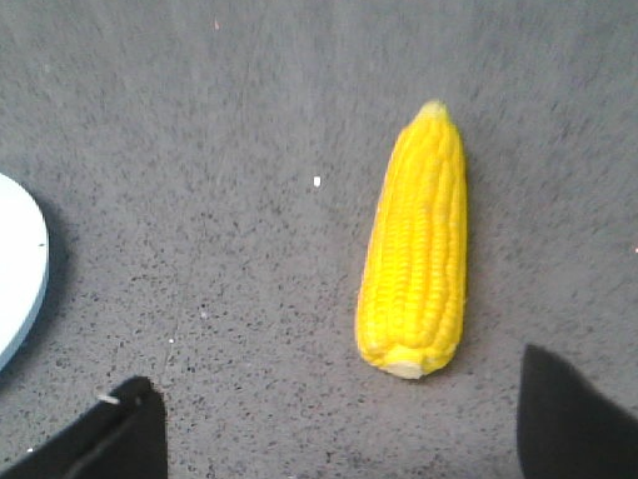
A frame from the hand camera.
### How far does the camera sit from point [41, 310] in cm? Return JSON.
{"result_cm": 34.9}

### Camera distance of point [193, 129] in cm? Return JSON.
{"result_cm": 42.6}

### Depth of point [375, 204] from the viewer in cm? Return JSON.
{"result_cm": 37.5}

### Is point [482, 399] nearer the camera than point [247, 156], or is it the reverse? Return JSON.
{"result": "point [482, 399]"}

